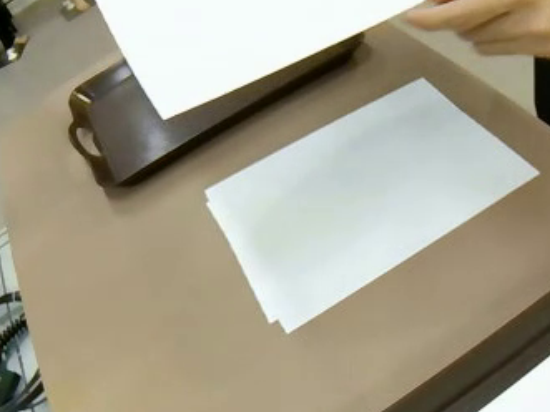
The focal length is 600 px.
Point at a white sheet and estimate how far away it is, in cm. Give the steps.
Position in the image: (338, 206)
Opposite edges: (242, 265), (477, 124)
Span in the image = √((477 − 242)² + (265 − 124)²) = 274 px
True span ≈ 29.6 cm
Distance = focal length × true span ÷ span in the image = 600 × 29.6 ÷ 274 = 64.8 cm
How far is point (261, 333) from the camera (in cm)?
54.8
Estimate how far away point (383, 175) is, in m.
0.62
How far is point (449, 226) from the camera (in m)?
0.56
